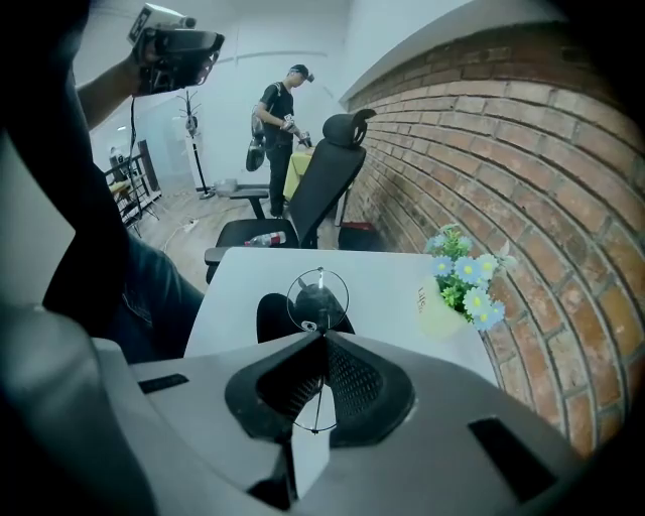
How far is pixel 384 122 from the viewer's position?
0.716m

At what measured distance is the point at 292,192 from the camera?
4.759 feet

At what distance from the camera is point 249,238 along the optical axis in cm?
81.4

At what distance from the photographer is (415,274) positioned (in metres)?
0.358

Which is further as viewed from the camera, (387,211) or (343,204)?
(343,204)

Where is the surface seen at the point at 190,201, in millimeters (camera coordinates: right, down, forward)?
(-2152, -911, 1937)

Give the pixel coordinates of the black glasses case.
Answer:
(269, 314)

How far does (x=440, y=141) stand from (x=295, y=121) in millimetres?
2209

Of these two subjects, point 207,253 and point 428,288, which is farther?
point 207,253

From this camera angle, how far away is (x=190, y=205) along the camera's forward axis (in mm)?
1847

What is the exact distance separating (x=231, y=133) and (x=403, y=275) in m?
2.812

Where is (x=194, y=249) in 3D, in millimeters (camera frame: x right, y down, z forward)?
(-1310, -76, 1273)

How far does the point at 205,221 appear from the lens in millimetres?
1607

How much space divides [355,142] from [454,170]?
0.349 metres

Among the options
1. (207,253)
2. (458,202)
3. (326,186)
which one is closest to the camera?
(458,202)

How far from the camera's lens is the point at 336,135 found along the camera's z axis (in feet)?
1.836

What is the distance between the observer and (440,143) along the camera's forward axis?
1.188 feet

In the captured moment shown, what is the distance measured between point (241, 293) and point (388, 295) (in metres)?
0.303
